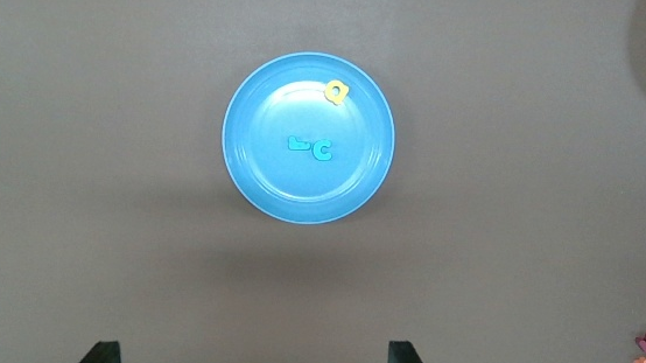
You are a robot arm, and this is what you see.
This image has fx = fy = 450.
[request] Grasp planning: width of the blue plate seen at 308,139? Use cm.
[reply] 19.6 centimeters, roughly.
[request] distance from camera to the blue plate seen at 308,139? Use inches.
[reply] That's 21.1 inches.
